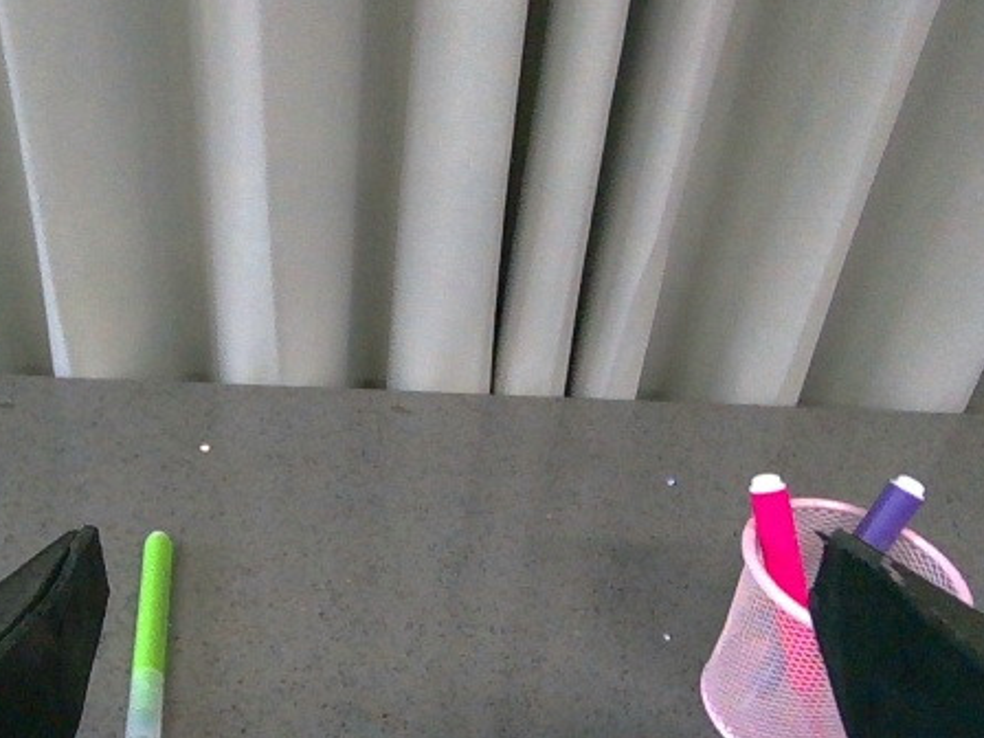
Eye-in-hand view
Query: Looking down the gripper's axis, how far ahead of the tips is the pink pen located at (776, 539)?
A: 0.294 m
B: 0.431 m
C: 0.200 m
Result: C
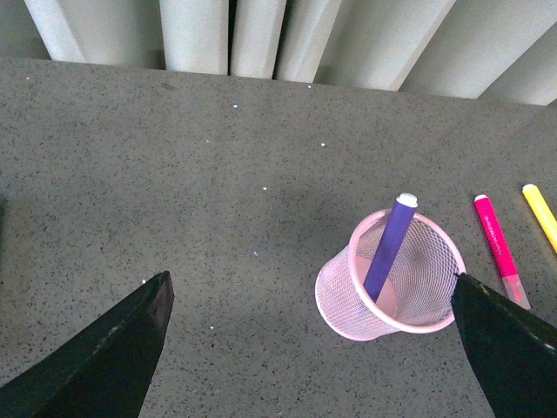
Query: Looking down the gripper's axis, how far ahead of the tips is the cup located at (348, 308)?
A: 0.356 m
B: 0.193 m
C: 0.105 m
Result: C
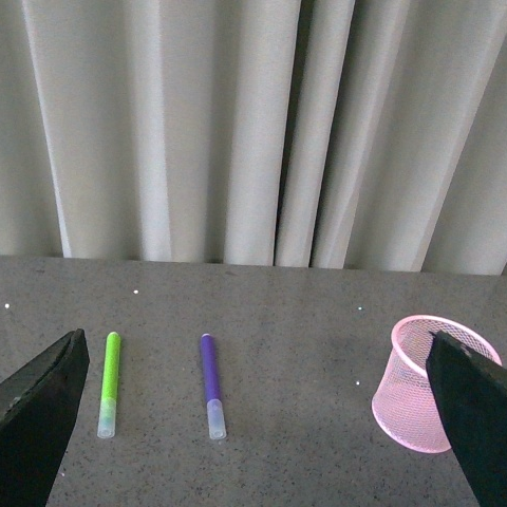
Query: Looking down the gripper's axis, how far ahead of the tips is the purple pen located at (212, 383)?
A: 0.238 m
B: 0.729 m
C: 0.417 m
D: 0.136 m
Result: A
